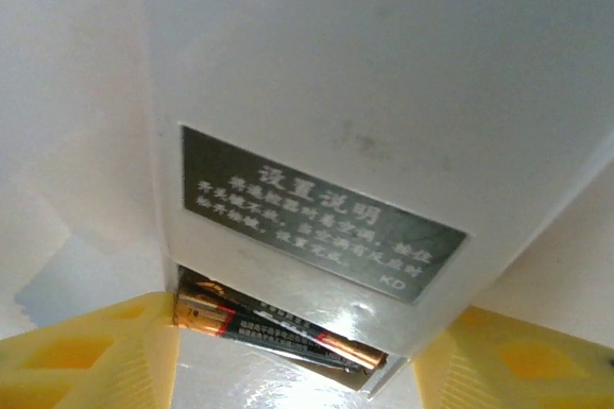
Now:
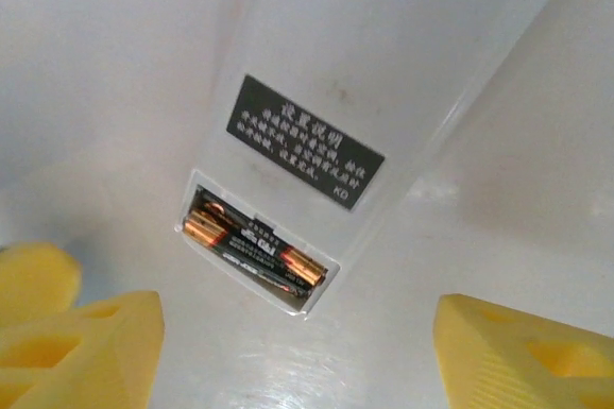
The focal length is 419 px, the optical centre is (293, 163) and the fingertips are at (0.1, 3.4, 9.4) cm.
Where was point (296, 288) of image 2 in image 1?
[345, 366]
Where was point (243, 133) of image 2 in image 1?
[211, 210]
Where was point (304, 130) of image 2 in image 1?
[308, 202]
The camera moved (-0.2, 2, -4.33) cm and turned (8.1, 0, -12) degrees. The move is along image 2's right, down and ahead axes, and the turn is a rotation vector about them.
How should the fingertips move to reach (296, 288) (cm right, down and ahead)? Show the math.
Same point in image 1: (345, 366)
Lens distortion: small
Corrected for the turn = (345, 366) rotated by (-8.1, 0, 12) degrees = (296, 452)
Shift in y = 452 − 288 = 164 px
Pixels from centre = 452 − 163 = 289 px
Depth = (focal length × move down − pixels from centre × move ahead) ÷ shift = (419 × 2 − 289 × (-4.33)) ÷ 164 = (838 − (-1251.37)) ÷ 164 = 2089.37 ÷ 164 = 12.7 cm
Right of the camera = (x − centre x) × depth ÷ focal length = (296 − 293) × 12.7 ÷ 419 = 0.1 cm
Down from the camera = (y − centre y) × depth ÷ focal length = (288 − 163) × 12.7 ÷ 419 = 3.8 cm
From the fingertips = (right, down, depth) − fingertips = (0.1, 3.8, 12.7) − (0.1, 3.4, 9.4) = (0.0, 0.4, 3.3) cm
Between the fingers? no
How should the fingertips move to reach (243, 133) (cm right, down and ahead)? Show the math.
Same point in image 1: (211, 210)
Lens distortion: small
Corrected for the turn = (211, 210) rotated by (-8.1, 0, 12) degrees = (195, 252)
Shift in y = 252 − 133 = 119 px
Pixels from centre = 252 − 163 = 89 px
Depth = (focal length × move down − pixels from centre × move ahead) ÷ shift = (419 × 2 − 89 × (-4.33)) ÷ 119 = (838 − (-385.37)) ÷ 119 = 1223.37 ÷ 119 = 10.3 cm
Right of the camera = (x − centre x) × depth ÷ focal length = (243 − 293) × 10.3 ÷ 419 = -1.2 cm
Down from the camera = (y − centre y) × depth ÷ focal length = (133 − 163) × 10.3 ÷ 419 = -0.7 cm
From the fingertips = (right, down, depth) − fingertips = (-1.2, -0.7, 10.3) − (0.1, 3.4, 9.4) = (-1.3, -4.1, 0.9) cm
Between the fingers? no
